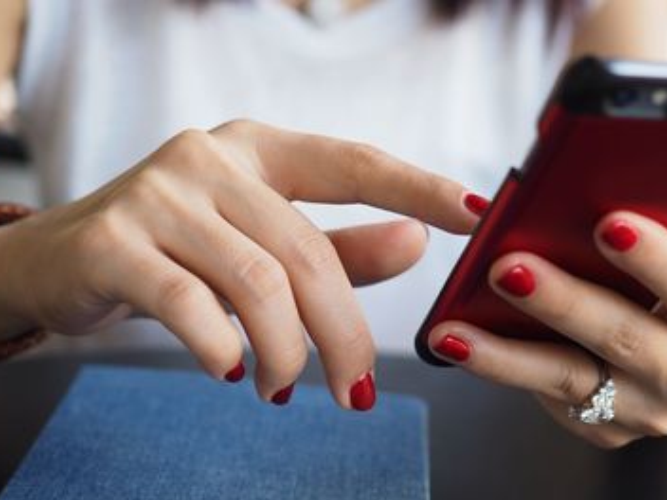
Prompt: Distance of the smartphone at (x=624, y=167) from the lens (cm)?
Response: roughly 39.8 centimetres

